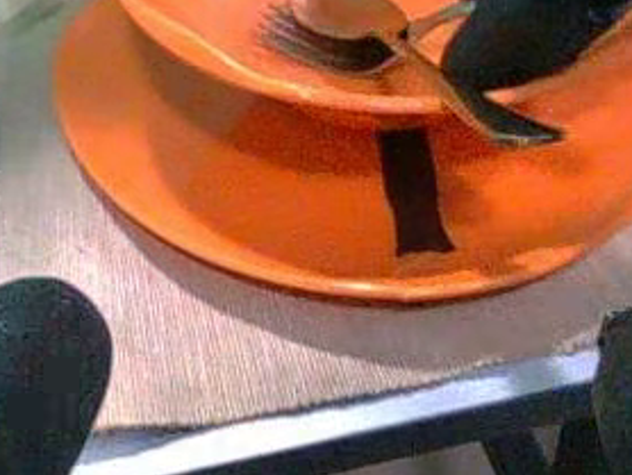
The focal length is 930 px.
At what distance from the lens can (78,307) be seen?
94 millimetres

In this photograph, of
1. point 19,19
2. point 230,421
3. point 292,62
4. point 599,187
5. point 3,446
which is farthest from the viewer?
point 19,19

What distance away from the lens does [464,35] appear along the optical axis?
25.4cm

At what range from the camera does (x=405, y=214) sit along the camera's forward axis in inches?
10.85

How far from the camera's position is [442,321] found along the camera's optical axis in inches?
9.88

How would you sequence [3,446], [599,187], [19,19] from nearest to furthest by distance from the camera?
1. [3,446]
2. [599,187]
3. [19,19]

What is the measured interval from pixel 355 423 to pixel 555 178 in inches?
4.01

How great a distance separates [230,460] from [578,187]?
129 millimetres

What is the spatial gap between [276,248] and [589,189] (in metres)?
0.093

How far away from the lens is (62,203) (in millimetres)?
289

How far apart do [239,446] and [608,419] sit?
142 millimetres

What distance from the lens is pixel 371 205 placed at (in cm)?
27.9

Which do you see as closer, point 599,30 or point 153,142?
point 599,30

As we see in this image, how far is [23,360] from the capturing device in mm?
80

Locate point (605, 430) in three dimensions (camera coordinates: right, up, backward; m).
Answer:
(0.031, -0.021, -0.099)

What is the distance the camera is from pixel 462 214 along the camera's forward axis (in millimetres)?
274

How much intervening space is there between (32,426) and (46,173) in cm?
23.2

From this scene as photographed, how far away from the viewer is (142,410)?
23.3cm

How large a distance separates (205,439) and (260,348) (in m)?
0.030

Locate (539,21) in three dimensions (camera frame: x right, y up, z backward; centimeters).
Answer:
(5.6, 5.4, -23.7)

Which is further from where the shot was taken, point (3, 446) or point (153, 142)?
point (153, 142)

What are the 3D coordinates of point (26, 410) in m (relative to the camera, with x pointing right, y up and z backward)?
(-0.025, -0.015, -0.078)

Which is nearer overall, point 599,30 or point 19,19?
point 599,30
